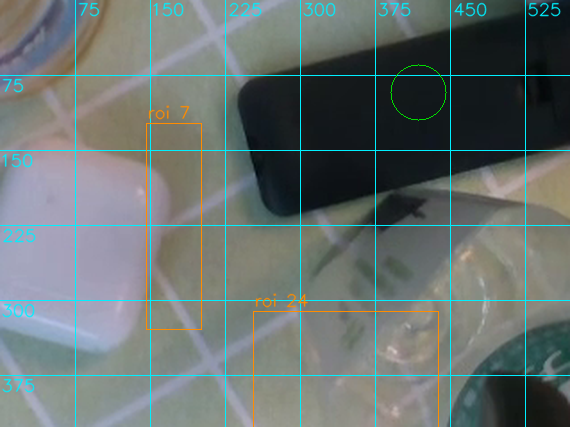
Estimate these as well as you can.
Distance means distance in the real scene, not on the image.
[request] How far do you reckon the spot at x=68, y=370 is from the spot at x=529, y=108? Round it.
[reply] I'd say 0.15 meters.
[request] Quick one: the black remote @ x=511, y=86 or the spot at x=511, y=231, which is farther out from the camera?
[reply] Probably the black remote @ x=511, y=86.
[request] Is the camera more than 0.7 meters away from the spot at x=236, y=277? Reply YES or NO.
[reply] NO
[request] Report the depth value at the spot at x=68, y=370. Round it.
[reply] I'd say 0.31 meters.
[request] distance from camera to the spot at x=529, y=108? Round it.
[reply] Maybe 0.29 meters.
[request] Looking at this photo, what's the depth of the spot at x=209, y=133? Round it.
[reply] About 0.30 meters from the camera.
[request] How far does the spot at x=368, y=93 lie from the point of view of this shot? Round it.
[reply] It's roughly 0.29 meters from the lens.
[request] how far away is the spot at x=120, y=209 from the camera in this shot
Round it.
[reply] Roughly 0.29 meters.
